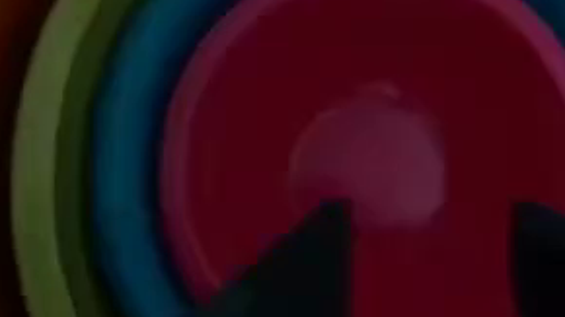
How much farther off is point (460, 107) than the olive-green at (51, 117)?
4.0 centimetres
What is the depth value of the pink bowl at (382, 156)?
16.7 centimetres
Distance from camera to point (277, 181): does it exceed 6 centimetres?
yes
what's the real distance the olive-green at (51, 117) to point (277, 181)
5.5 centimetres
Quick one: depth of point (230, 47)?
14.7 centimetres
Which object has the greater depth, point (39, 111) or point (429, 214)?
point (429, 214)
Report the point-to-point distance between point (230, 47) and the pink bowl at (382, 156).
5.0 centimetres
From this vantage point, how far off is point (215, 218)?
14.6 centimetres
